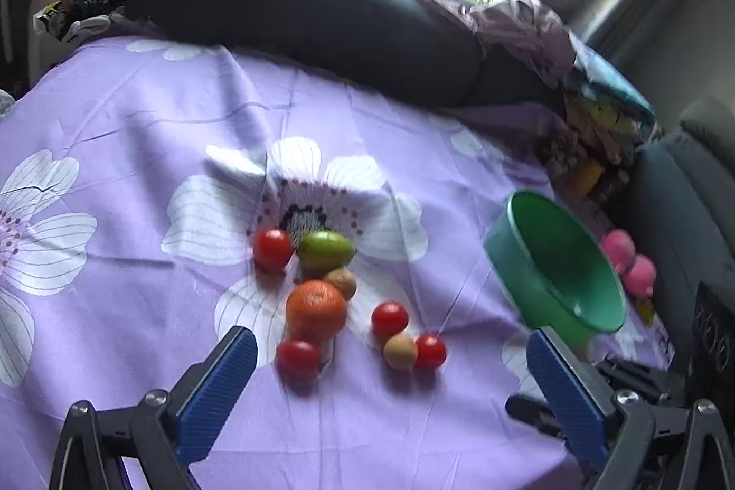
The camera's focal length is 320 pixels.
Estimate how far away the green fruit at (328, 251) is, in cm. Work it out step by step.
Physical span ≈ 4.7 cm
Endpoints: (297, 251), (355, 251)
Span in pixels = 355 − 297 = 58 px
Depth = focal length × physical span ÷ span in pixels = 320 × 4.7 ÷ 58 = 25.9 cm
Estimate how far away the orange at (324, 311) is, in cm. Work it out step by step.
Physical span ≈ 4.1 cm
Endpoints: (285, 311), (347, 311)
Span in pixels = 347 − 285 = 62 px
Depth = focal length × physical span ÷ span in pixels = 320 × 4.1 ÷ 62 = 21.2 cm
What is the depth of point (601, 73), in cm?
61.2
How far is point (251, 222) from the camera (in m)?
0.243
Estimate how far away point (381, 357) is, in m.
0.232
